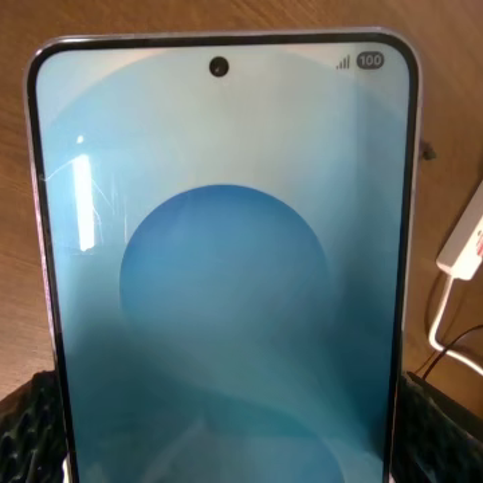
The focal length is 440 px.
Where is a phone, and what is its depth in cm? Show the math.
Position in the image: (223, 141)
Edges: (42, 262), (407, 254)
Size in the image = √((407 - 42)² + (262 - 254)²) = 365 px
Actual size ≈ 7.0 cm
Distance from the camera = focal length · actual size / size in the image = 440 · 7.0 / 365 = 8.4 cm
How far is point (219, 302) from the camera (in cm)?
8.5
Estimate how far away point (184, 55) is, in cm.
7.6
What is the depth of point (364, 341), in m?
0.086
